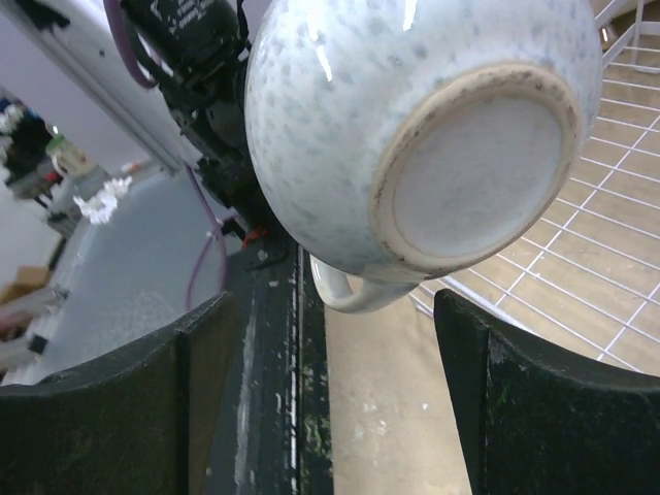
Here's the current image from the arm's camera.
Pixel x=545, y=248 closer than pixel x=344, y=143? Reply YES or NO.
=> NO.
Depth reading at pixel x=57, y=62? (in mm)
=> 664 mm.
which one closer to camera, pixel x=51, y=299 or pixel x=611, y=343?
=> Pixel x=611, y=343.
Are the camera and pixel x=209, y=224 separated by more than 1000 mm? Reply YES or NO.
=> NO.
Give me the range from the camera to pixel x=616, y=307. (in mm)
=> 343 mm.
